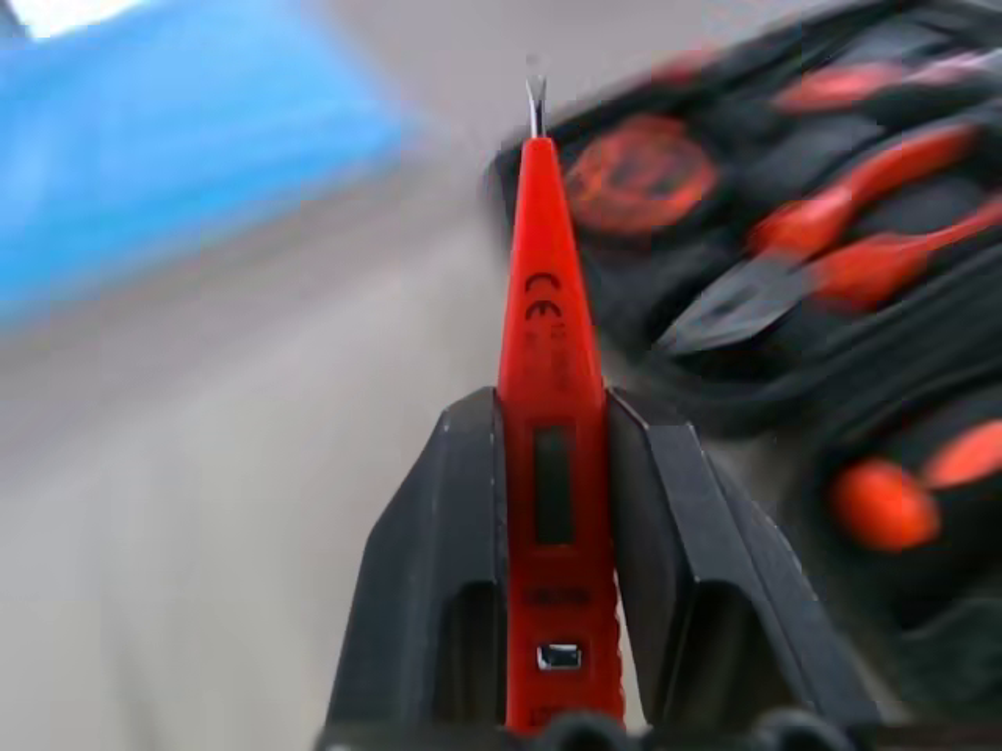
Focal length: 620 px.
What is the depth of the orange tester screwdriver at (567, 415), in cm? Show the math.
True size ≈ 1.5 cm
Edges: (502, 417), (605, 414)
Apparent size = √((605 − 502)² + (417 − 414)²) = 103 px
Depth = focal length × true size / apparent size = 620 × 1.5 / 103 = 9.0 cm
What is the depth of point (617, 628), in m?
0.084
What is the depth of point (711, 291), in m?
0.169
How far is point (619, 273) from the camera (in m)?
0.175
